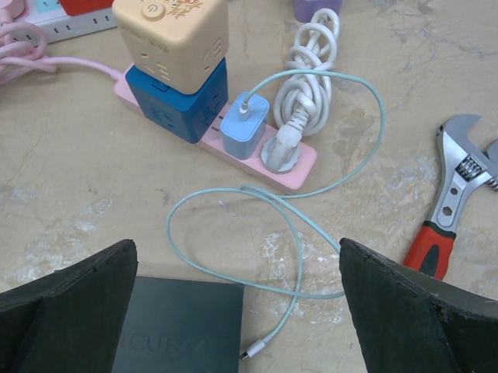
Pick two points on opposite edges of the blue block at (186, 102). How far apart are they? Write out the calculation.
Actual span ≈ 7.5 cm
Edges: (140, 106), (227, 99)
Apparent span = √((227 − 140)² + (106 − 99)²) = 87 px
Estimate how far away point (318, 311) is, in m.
0.292
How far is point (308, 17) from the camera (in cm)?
36.6
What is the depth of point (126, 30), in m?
0.213
